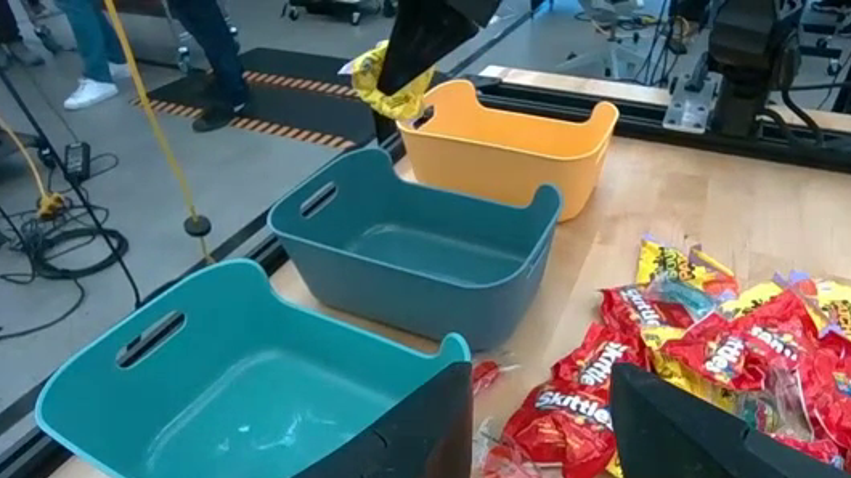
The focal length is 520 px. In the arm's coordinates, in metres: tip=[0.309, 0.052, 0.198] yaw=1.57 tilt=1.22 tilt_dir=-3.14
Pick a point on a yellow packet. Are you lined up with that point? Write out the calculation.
Yellow packet: at (399, 106)
Going straight down, the gripper lands: below the picture
Offset right in the picture: about -0.080 m
Offset up in the picture: about 0.266 m
Picture right, in the arm's axes = (cos(yaw), sin(yaw)) = (cos(1.57), sin(1.57)) = (0.001, 1.000)
Picture up, in the arm's axes = (-sin(yaw), cos(yaw)) = (-1.000, 0.001)
Move = offset right * picture right + offset up * picture up = -0.080 * (0.001, 1.000) + 0.266 * (-1.000, 0.001) = (-0.266, -0.080) m
Goal = tip + move = (0.309, 0.052) + (-0.266, -0.080) = (0.043, -0.028) m
Length of the move = sqrt((-0.266)^2 + (-0.080)^2) = 0.278 m
Lined up (within 0.02 m)? 0.278 >= 0.02, so no
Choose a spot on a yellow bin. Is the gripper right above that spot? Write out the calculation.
Yellow bin: at (488, 153)
Going straight down, the gripper lands: below the picture
Offset right in the picture: about -0.026 m
Offset up in the picture: about 0.372 m
Picture right, in the arm's axes = (cos(yaw), sin(yaw)) = (cos(1.57), sin(1.57)) = (0.001, 1.000)
Picture up, in the arm's axes = (-sin(yaw), cos(yaw)) = (-1.000, 0.001)
Move = offset right * picture right + offset up * picture up = -0.026 * (0.001, 1.000) + 0.372 * (-1.000, 0.001) = (-0.372, -0.026) m
Goal = tip + move = (0.309, 0.052) + (-0.372, -0.026) = (-0.063, 0.026) m
Length of the move = sqrt((-0.372)^2 + (-0.026)^2) = 0.373 m
Lined up (within 0.02 m)? 0.373 >= 0.02, so no
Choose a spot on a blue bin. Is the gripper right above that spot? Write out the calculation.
Blue bin: at (416, 255)
Going straight down, the gripper lands: below the picture
Offset right in the picture: about -0.092 m
Offset up in the picture: about 0.312 m
Picture right, in the arm's axes = (cos(yaw), sin(yaw)) = (cos(1.57), sin(1.57)) = (0.001, 1.000)
Picture up, in the arm's axes = (-sin(yaw), cos(yaw)) = (-1.000, 0.001)
Move = offset right * picture right + offset up * picture up = -0.092 * (0.001, 1.000) + 0.312 * (-1.000, 0.001) = (-0.312, -0.092) m
Goal = tip + move = (0.309, 0.052) + (-0.312, -0.092) = (-0.003, -0.040) m
Length of the move = sqrt((-0.312)^2 + (-0.092)^2) = 0.325 m
Lined up (within 0.02 m)? 0.325 >= 0.02, so no
